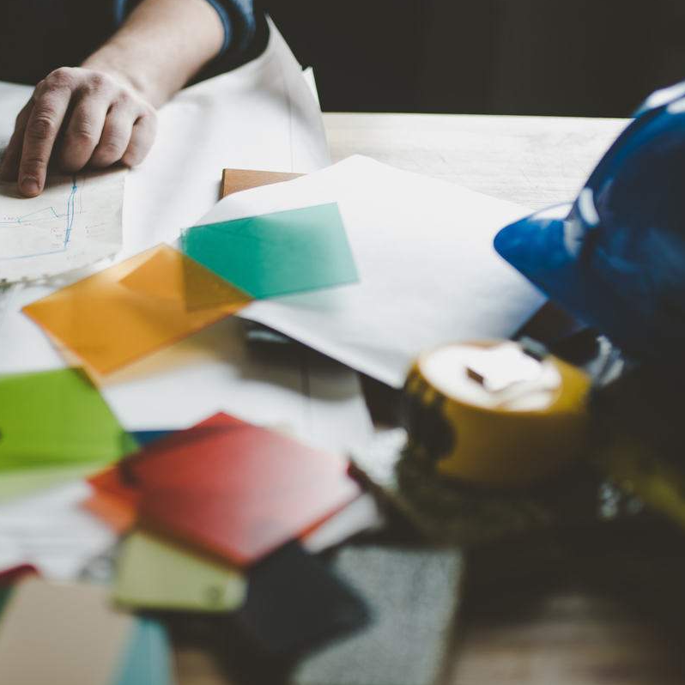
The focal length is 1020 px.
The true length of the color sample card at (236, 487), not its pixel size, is 10.0 cm.
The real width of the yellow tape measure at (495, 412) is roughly 7.5 cm.
